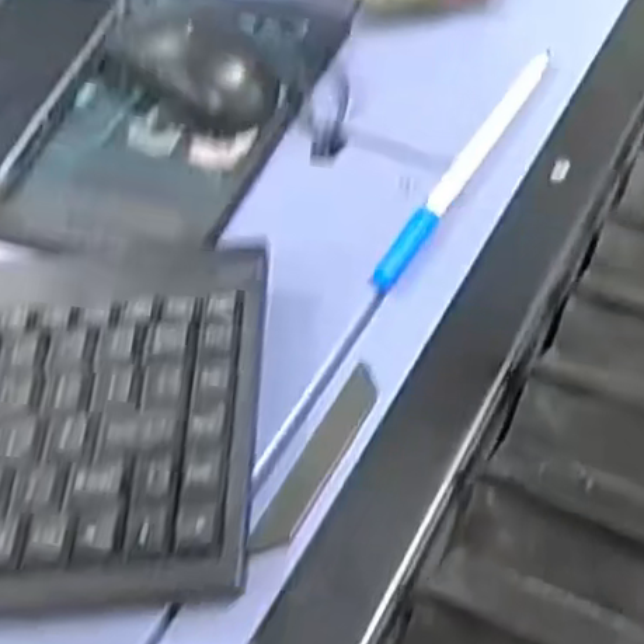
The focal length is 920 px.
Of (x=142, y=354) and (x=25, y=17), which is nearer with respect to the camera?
(x=142, y=354)

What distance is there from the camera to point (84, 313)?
0.40 m

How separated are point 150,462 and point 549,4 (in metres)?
0.34

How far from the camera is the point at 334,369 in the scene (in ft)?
1.29

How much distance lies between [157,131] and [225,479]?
215 millimetres

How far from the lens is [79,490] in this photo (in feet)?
1.16

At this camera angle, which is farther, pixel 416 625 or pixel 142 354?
pixel 142 354

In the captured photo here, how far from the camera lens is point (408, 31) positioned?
1.691ft

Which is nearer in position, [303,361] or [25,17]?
[303,361]

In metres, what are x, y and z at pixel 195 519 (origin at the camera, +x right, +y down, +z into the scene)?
(-0.042, 0.067, 0.344)

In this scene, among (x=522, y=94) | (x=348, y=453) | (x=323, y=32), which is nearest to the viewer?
(x=348, y=453)

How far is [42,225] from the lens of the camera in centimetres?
46.3

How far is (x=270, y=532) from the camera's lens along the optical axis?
358 mm

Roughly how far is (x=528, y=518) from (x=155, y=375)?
153 millimetres

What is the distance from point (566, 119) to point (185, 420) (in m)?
0.24

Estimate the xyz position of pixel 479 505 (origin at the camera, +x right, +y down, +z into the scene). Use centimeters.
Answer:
(6.0, 6.9, 35.4)

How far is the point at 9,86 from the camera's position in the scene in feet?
1.72

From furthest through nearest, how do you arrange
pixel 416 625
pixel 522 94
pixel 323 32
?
pixel 323 32 → pixel 522 94 → pixel 416 625

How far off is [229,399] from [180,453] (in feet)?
0.09

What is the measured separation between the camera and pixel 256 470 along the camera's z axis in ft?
1.21

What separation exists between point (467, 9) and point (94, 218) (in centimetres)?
23.9

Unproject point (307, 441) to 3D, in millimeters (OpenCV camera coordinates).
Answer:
(-4, 46, 375)

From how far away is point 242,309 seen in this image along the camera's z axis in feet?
1.27
